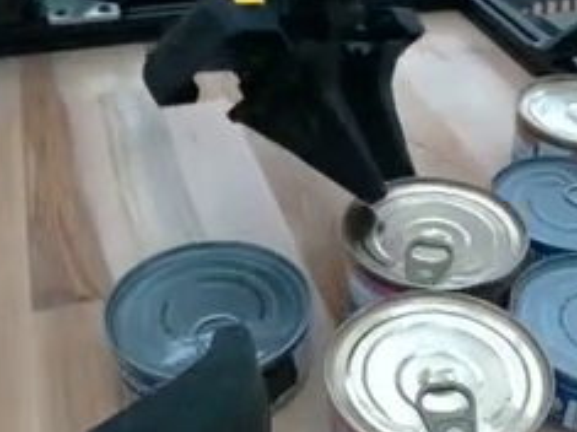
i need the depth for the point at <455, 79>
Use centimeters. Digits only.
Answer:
58.5
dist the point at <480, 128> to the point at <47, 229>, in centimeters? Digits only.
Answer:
27.5
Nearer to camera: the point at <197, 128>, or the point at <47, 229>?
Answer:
point at <47, 229>
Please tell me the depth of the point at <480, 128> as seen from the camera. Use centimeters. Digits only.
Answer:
52.4
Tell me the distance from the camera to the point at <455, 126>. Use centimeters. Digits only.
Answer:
52.7
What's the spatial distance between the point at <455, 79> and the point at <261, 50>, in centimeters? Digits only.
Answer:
27.9
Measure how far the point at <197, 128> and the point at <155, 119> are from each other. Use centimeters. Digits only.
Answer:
3.2
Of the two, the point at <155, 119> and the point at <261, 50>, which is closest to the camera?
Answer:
point at <261, 50>
